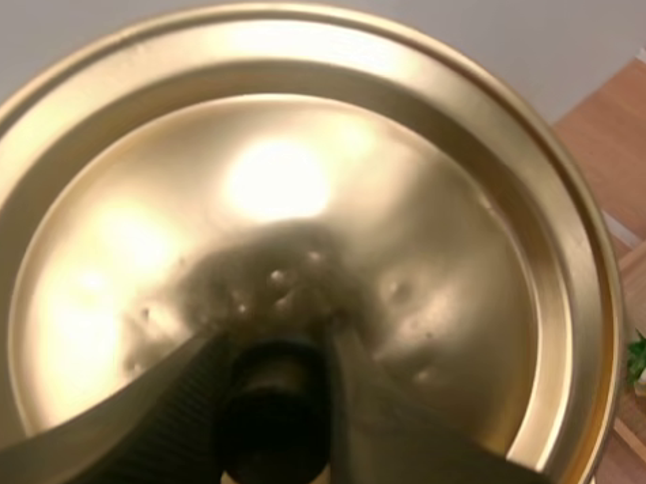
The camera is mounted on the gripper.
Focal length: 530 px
The camera depth at the spot at pixel [265, 249] is 5.5 inches.
From the lens, the spot at pixel [313, 354] is about 5.0 inches away.
The camera depth at the spot at pixel [619, 351] is 5.4 inches.
The picture puts the spot at pixel [89, 161] at a depth of 5.5 inches.
Measured point to point, the spot at pixel [40, 393] and the spot at pixel [541, 422] are 5.4 inches apart.
Between the spot at pixel [265, 249] and the spot at pixel [313, 354], the distance is 1.2 inches.
